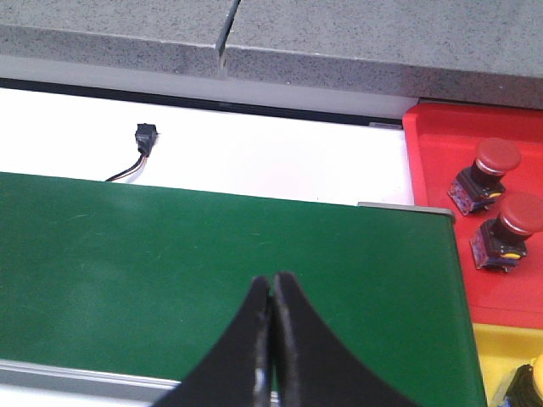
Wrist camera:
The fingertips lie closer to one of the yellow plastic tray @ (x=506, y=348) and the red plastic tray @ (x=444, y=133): the yellow plastic tray.
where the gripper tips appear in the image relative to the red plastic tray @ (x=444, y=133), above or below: Below.
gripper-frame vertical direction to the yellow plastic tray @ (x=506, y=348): Down.
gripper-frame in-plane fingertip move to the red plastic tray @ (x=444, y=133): 19.4 cm right and 3.3 cm down.
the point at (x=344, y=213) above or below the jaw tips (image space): Above.
